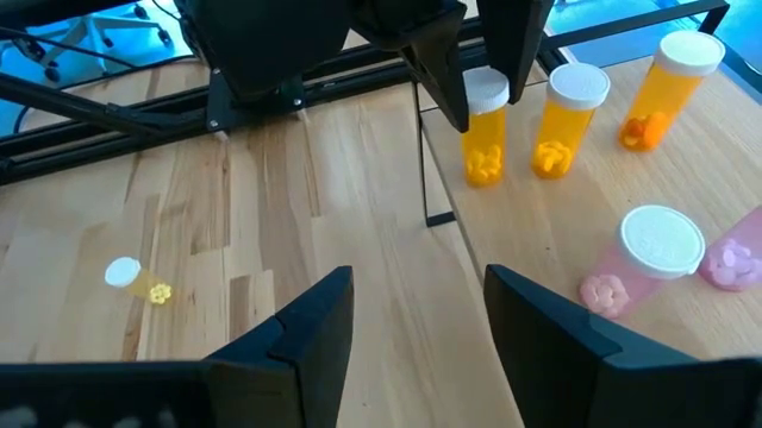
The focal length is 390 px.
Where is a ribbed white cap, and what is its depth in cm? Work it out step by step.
Pixel: (488, 88)
Endpoints: (467, 93), (508, 86)
Apparent size = √((508 − 467)² + (93 − 86)²) = 42 px
Actual size ≈ 2.0 cm
Depth = focal length × actual size ÷ apparent size = 390 × 2.0 ÷ 42 = 18.6 cm
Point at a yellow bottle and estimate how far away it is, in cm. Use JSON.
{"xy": [688, 55], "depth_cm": 18.1}
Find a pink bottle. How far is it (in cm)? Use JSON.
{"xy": [655, 253], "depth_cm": 13.0}
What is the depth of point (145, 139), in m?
0.490
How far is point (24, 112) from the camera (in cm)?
56.7
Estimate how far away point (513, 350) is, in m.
0.087
